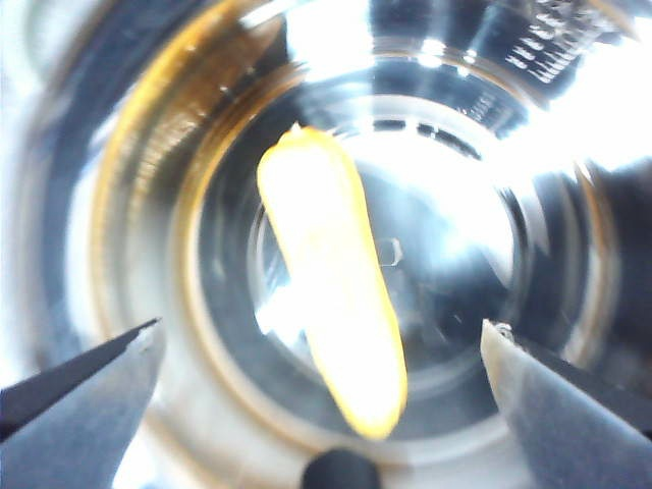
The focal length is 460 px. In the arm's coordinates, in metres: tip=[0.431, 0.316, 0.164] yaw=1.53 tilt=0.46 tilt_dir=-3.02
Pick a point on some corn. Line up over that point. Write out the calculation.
Corn: at (331, 318)
Where the gripper would land: (346, 330)
Error right in the picture ≈ -0.006 m
Error up in the picture ≈ 0.005 m
Picture right, in the arm's axes = (cos(yaw), sin(yaw)) = (cos(1.53), sin(1.53)) = (0.041, 0.999)
Picture up, in the arm's axes = (-sin(yaw), cos(yaw)) = (-0.999, 0.041)
Move = error right * picture right + error up * picture up = -0.006 * (0.041, 0.999) + 0.005 * (-0.999, 0.041) = (-0.005, -0.006) m
Target = tip + move = (0.431, 0.316) + (-0.005, -0.006) = (0.426, 0.310) m
Distance to move = sqrt((-0.005)^2 + (-0.006)^2) = 0.008 m
Lined up before moving (within 0.02 m)? 0.008 < 0.02, so yes
